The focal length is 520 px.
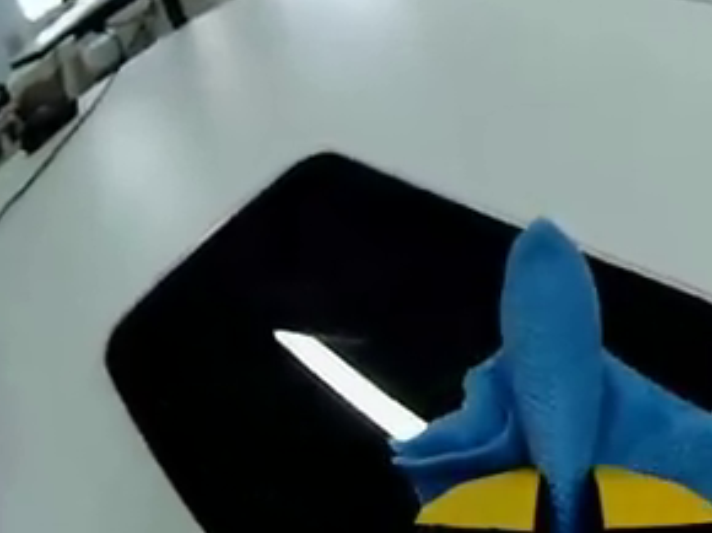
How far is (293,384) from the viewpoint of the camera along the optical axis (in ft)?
0.582

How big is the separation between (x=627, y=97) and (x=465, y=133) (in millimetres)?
89

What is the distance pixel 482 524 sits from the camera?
0.264 feet

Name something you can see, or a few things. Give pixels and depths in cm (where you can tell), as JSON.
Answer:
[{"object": "mirror", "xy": [340, 377]}, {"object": "blue cloth", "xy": [561, 377], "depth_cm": 11.0}]

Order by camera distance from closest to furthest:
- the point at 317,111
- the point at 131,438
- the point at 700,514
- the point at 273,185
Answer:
the point at 700,514, the point at 131,438, the point at 273,185, the point at 317,111

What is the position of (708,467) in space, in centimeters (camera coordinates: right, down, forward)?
(7.5, 4.8, 9.2)

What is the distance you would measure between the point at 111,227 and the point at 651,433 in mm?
331

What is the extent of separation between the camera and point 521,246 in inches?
5.27

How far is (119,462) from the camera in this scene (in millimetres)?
190

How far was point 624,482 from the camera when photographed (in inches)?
3.40

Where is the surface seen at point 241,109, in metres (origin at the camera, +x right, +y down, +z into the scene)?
(-0.092, -0.113, 0.376)

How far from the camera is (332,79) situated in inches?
14.09

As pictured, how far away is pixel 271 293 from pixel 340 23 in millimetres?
337

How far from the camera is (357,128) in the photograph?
29.4 cm

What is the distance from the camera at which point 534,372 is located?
4.49 inches

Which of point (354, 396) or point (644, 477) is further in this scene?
point (354, 396)

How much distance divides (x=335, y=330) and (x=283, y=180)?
11.0 cm

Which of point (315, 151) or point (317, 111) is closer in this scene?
point (315, 151)
